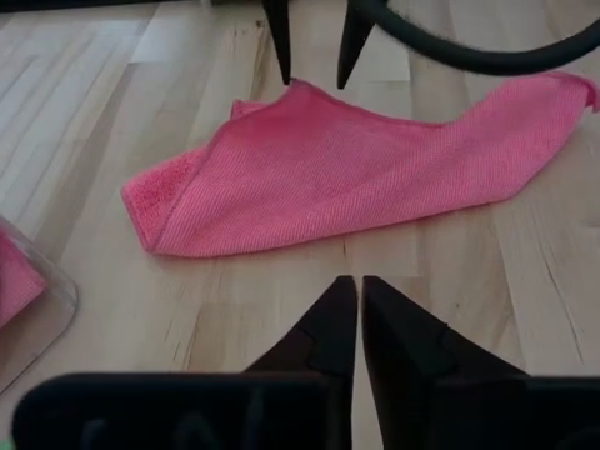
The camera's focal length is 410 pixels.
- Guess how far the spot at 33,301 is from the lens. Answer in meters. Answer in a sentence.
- The distance from the camera to the spot at 33,301 is 0.268 meters.
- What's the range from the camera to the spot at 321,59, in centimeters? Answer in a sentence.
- The spot at 321,59 appears at a camera distance of 37.6 centimeters.
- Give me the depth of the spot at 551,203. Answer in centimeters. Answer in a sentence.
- The range from the camera to the spot at 551,203 is 25.6 centimeters.
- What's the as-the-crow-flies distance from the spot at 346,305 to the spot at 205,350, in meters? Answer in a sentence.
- Going straight from the spot at 346,305 to the spot at 205,350 covers 0.171 meters.
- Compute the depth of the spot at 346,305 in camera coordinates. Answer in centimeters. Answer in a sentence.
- In this image, the depth of the spot at 346,305 is roughly 8.5 centimeters.
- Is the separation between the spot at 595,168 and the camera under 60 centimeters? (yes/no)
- yes
